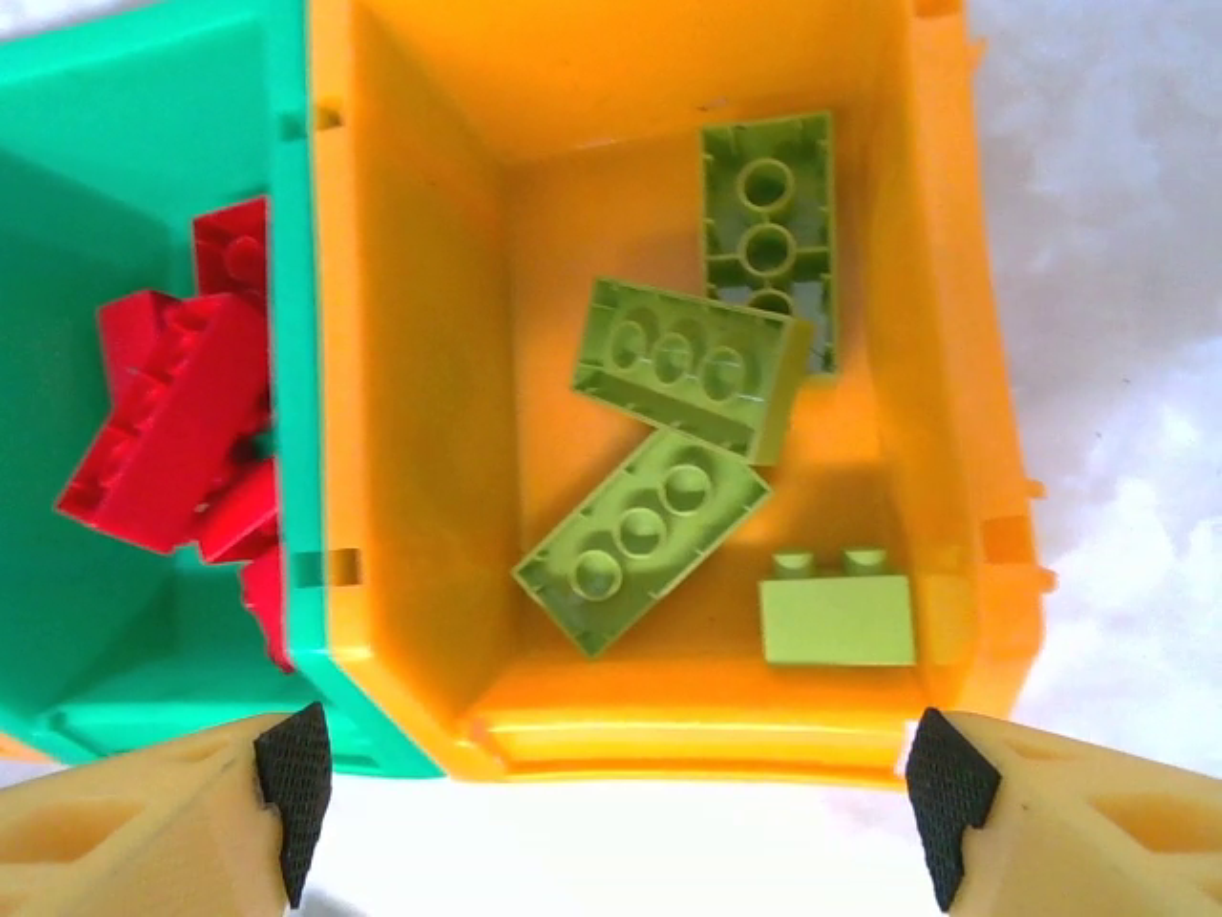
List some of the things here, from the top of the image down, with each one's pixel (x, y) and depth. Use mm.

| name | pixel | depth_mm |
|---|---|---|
| teal plastic bin | [115, 132] | 190 |
| orange plastic bin | [478, 163] | 202 |
| green toy brick | [768, 237] | 181 |
| red toy brick | [230, 245] | 219 |
| red toy brick | [130, 327] | 214 |
| green toy brick | [726, 377] | 172 |
| red toy brick | [176, 425] | 179 |
| green toy brick | [661, 512] | 194 |
| red toy brick | [241, 524] | 185 |
| red toy brick | [262, 579] | 198 |
| green toy brick | [862, 618] | 161 |

